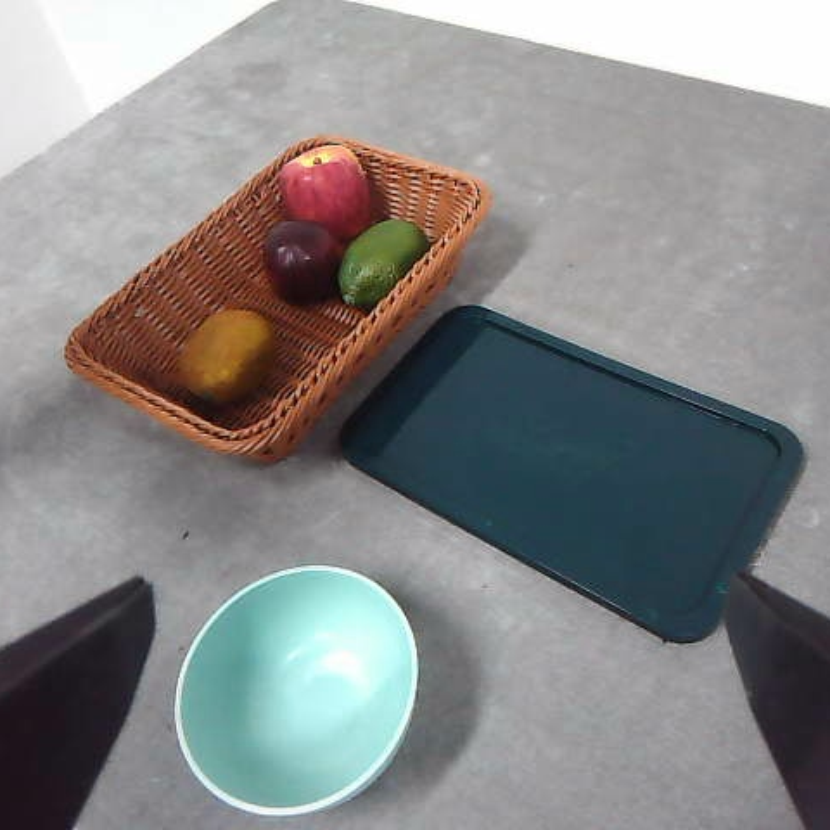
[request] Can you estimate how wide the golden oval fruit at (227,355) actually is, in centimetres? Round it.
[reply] 6 centimetres.
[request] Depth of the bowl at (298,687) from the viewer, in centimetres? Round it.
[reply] 43 centimetres.
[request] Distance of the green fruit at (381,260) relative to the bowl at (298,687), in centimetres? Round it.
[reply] 29 centimetres.
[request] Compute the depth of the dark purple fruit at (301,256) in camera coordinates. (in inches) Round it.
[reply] 22 inches.
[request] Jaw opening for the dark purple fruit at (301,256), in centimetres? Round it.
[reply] 5 centimetres.
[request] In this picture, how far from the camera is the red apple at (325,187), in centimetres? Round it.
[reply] 60 centimetres.
